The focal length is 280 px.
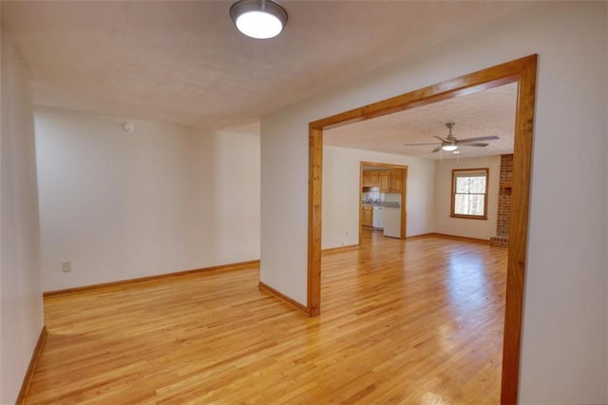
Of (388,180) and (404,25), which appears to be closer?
(404,25)

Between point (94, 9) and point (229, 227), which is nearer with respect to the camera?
point (94, 9)

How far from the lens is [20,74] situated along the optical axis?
2.18m

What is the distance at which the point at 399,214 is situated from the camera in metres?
8.22

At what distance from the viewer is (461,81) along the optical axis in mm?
1790

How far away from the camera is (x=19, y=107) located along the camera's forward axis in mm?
2121

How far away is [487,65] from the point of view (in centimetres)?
168

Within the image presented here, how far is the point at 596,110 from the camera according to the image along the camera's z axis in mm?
1290

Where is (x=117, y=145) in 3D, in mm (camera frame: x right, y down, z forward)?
(-2628, -796, 4008)

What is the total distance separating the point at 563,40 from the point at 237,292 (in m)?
3.90

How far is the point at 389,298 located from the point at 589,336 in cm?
245

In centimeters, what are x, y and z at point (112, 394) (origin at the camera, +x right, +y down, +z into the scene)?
(-132, 132, 196)

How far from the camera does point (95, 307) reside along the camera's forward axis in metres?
3.35

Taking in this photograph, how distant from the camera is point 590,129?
4.28 feet

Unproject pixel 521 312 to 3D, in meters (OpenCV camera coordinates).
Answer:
(1.18, 0.60, 1.55)

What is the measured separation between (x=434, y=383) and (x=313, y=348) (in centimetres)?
98

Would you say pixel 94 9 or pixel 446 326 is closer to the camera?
pixel 94 9

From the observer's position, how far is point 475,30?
173cm

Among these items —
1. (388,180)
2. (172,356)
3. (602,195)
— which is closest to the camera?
(602,195)

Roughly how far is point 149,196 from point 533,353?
4.59 metres

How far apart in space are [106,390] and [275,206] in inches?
95.5

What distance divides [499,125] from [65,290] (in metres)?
6.45

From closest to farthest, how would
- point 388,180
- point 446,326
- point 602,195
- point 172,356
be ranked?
point 602,195, point 172,356, point 446,326, point 388,180
